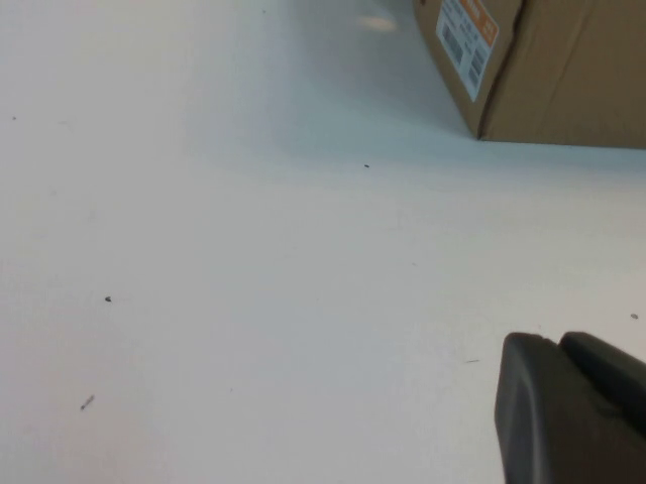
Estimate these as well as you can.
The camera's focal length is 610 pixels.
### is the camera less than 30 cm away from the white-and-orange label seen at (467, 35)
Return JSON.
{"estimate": false}

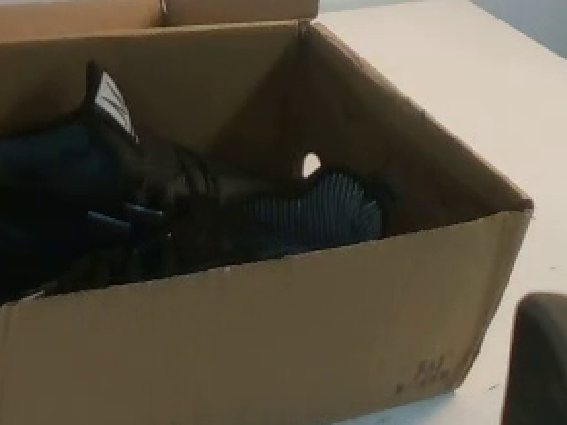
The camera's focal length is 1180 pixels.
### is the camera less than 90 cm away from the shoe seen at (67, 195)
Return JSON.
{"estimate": true}

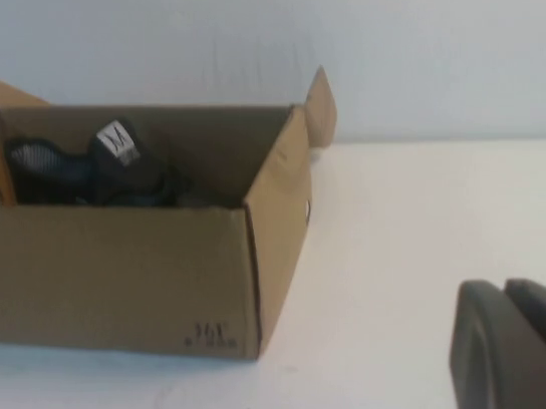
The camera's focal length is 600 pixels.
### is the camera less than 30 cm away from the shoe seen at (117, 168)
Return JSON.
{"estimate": false}

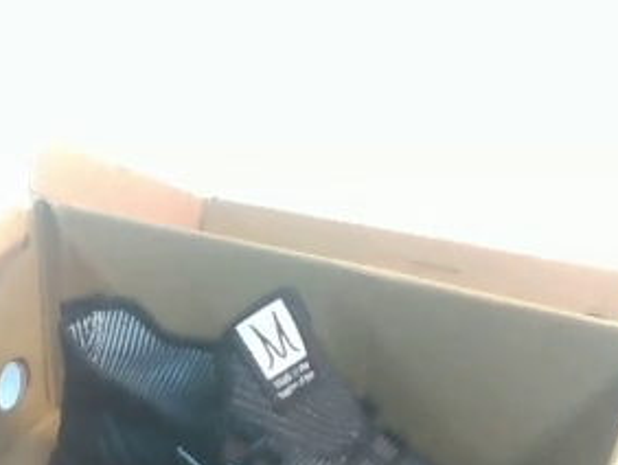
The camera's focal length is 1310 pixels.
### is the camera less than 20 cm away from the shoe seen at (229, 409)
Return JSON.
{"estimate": false}

